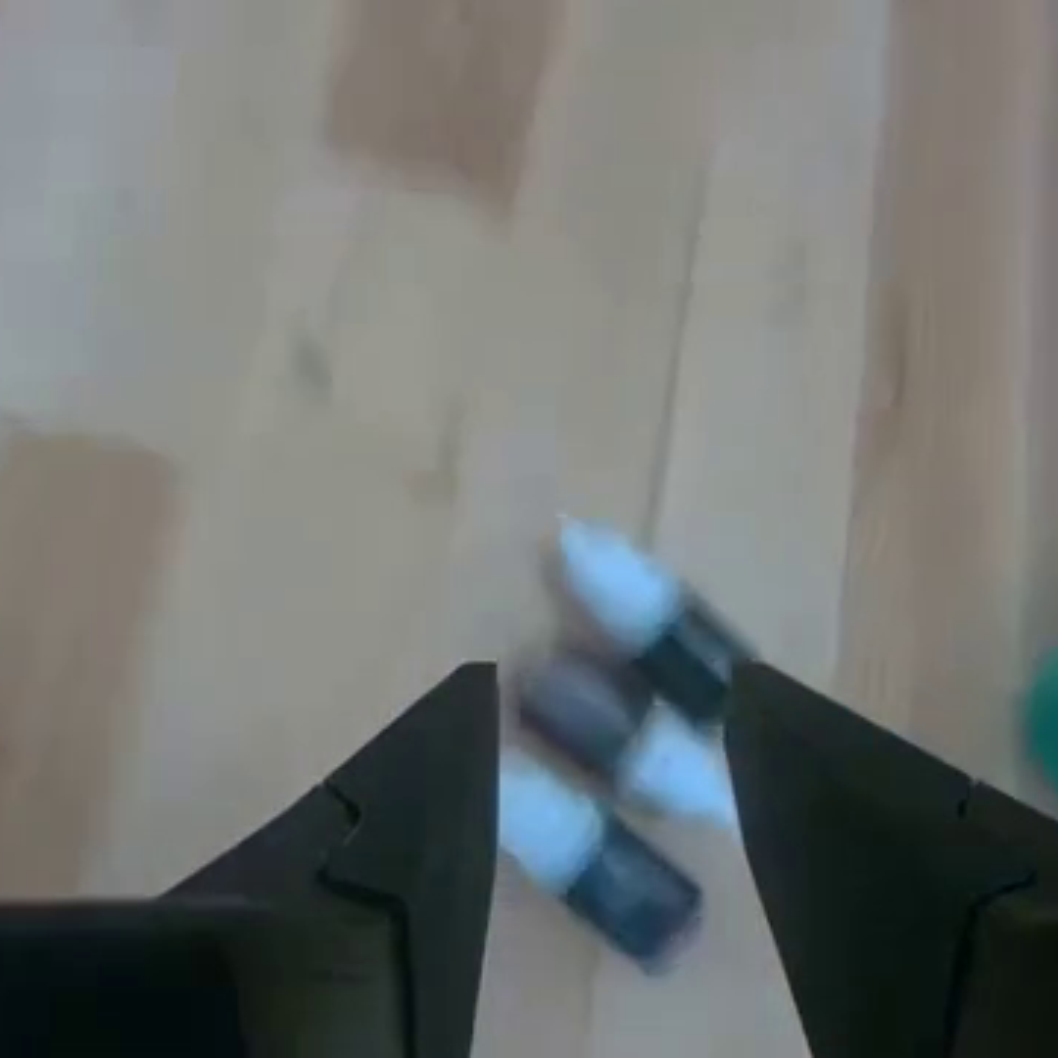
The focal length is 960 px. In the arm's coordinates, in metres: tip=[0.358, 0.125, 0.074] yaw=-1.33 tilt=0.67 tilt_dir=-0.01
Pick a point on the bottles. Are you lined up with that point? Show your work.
Bottles: pixel (609, 736)
Where the gripper would land if lowered straight down: (494, 746)
Offset right in the picture ≈ 0.020 m
Offset up in the picture ≈ 0.000 m
Picture right, in the arm's axes = (cos(yaw), sin(yaw)) = (cos(-1.33), sin(-1.33)) = (0.238, -0.971)
Picture up, in the arm's axes = (-sin(yaw), cos(yaw)) = (0.971, 0.238)
Move = offset right * picture right + offset up * picture up = 0.020 * (0.238, -0.971) + 0.000 * (0.971, 0.238) = (0.005, -0.019) m
New position = tip + move = (0.358, 0.125) + (0.005, -0.019) = (0.363, 0.106) m
Distance to move = sqrt(0.005^2 + (-0.019)^2) = 0.01965 m
Lined up (within 0.02 m)? 0.01965 < 0.02, so yes
